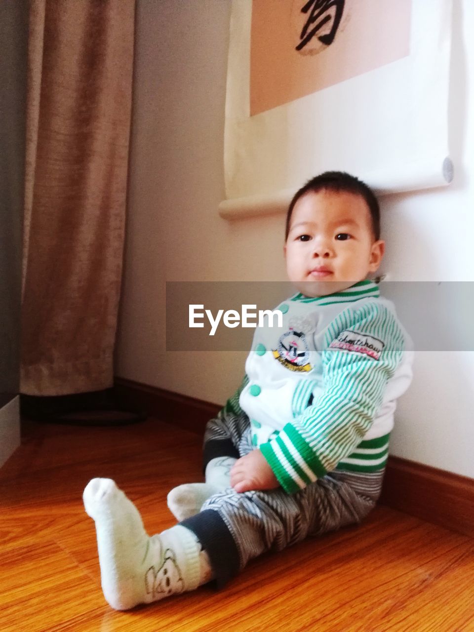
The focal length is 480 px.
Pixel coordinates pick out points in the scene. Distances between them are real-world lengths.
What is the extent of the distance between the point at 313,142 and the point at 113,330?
2.47ft

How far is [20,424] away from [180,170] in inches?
28.9

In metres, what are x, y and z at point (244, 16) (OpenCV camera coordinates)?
(0.02, -0.62, 0.99)

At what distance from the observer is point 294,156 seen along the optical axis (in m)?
0.93

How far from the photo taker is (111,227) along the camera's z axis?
1.30 metres

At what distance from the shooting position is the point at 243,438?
33.8 inches

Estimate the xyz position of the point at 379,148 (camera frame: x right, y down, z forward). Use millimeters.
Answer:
(235, -276, 795)

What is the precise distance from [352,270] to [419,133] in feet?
0.76

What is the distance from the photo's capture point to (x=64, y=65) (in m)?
1.17

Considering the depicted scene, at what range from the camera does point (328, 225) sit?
760mm

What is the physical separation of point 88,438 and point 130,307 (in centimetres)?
41

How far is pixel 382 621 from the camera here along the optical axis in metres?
0.51

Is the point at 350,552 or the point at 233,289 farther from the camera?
the point at 233,289

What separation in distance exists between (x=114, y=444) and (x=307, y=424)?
0.59m

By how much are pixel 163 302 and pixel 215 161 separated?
1.26 ft

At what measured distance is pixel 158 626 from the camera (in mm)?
489

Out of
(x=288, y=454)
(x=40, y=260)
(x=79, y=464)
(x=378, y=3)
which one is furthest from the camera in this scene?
(x=40, y=260)

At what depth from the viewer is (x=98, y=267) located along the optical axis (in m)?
1.30

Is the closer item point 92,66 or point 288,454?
point 288,454

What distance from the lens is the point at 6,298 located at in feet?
3.30

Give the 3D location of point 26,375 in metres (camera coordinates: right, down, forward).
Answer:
(-0.53, 0.15, 1.21)

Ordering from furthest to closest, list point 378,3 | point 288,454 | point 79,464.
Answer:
point 79,464
point 378,3
point 288,454

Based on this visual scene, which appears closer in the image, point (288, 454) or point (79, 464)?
point (288, 454)
